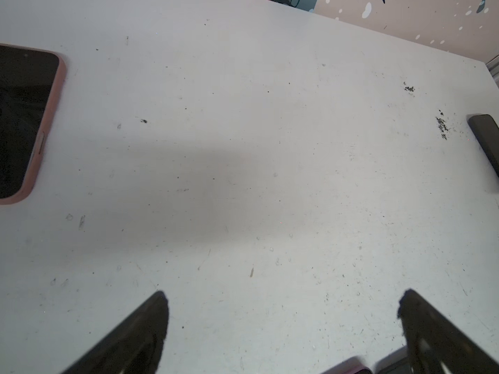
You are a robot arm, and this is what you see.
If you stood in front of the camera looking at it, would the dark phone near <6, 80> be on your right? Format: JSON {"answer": "yes"}
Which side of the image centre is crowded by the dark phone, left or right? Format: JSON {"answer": "left"}
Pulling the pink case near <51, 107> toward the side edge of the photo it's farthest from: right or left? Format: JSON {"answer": "right"}
